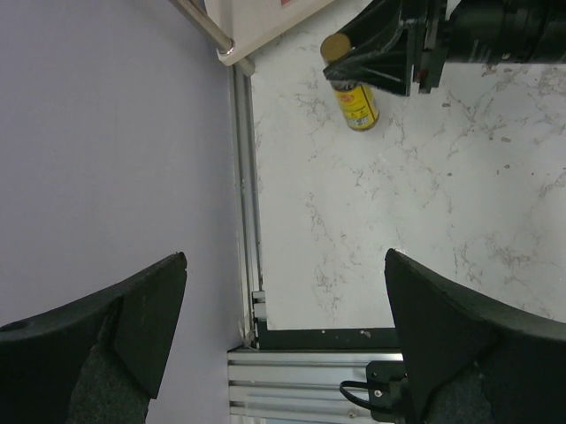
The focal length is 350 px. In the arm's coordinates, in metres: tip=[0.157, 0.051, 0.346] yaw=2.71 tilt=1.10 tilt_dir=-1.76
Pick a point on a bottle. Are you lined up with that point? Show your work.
Bottle: at (355, 96)
Spot straight below the gripper: (399, 267)
Error right in the image: about -0.021 m
Error up in the image: about 0.189 m
Image right, in the arm's axes = (cos(yaw), sin(yaw)) = (cos(2.71), sin(2.71)) = (-0.908, 0.418)
Image up, in the arm's axes = (-sin(yaw), cos(yaw)) = (-0.418, -0.908)
Move = error right * image right + error up * image up = -0.021 * (-0.908, 0.418) + 0.189 * (-0.418, -0.908) = (-0.060, -0.180) m
New position = tip + move = (0.157, 0.051) + (-0.060, -0.180) = (0.097, -0.129) m
Length of the move = sqrt((-0.060)^2 + (-0.180)^2) = 0.190 m
Lined up (within 0.02 m)? 0.190 >= 0.02, so no
